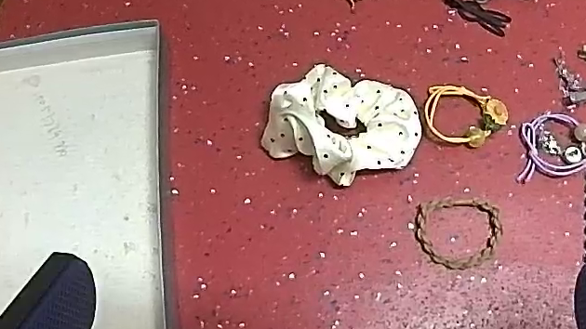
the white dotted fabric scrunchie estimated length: 10.2 cm
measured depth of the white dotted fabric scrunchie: 39.2 cm
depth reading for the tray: 40.4 cm
